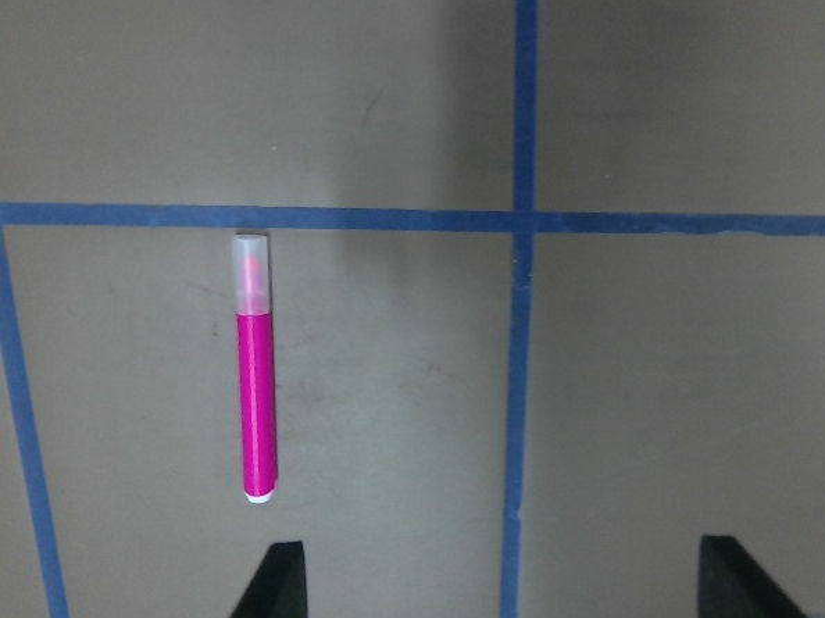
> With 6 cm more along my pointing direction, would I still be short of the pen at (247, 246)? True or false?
True
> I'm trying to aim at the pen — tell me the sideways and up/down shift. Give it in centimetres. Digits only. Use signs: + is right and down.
(-10.5, -7.6)
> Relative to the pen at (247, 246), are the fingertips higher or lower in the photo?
Lower
